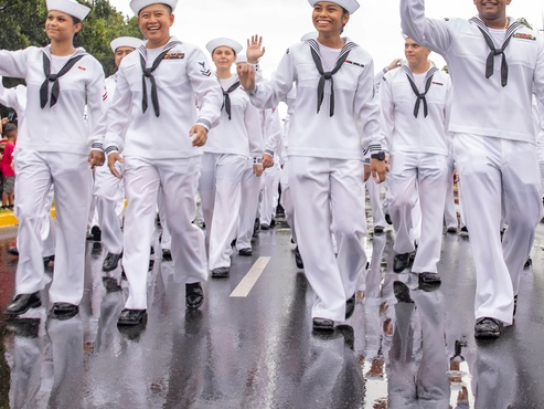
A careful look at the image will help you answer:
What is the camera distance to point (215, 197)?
360 inches

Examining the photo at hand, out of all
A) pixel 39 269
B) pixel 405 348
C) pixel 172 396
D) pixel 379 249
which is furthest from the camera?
pixel 379 249

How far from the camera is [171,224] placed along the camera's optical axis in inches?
253

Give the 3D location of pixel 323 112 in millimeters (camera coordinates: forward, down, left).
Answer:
(6014, -628, -352)

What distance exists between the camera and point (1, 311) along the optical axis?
6.20 metres

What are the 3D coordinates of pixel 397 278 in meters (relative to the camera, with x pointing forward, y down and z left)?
(8.27, 0.67, -1.15)

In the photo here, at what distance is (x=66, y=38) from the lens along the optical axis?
21.3ft

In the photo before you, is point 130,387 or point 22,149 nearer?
point 130,387

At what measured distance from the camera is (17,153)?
6391 millimetres

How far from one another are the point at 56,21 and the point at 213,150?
2964mm

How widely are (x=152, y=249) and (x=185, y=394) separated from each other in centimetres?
671

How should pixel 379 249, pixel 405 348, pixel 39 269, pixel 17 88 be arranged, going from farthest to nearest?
pixel 379 249 → pixel 17 88 → pixel 39 269 → pixel 405 348

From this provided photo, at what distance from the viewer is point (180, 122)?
6353 millimetres

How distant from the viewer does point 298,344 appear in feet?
17.5

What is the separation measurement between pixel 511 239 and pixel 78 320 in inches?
118

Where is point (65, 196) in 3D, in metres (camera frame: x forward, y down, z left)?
(6.37, -0.06, 1.50)

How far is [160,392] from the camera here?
4168 millimetres

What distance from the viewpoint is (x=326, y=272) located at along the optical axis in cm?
587

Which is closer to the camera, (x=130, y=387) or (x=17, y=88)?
(x=130, y=387)

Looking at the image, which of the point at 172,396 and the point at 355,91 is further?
the point at 355,91

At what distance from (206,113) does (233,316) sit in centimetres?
143

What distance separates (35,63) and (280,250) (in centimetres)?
504

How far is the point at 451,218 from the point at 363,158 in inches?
291
